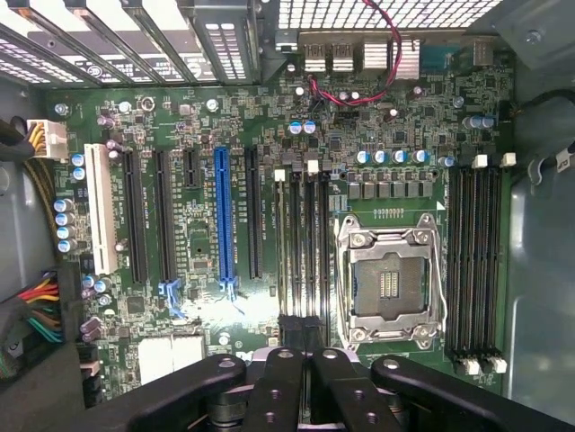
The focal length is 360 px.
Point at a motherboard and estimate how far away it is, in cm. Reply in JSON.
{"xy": [232, 209], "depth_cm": 24.8}
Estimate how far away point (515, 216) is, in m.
0.26
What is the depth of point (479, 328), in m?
0.26
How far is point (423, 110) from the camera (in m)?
0.25
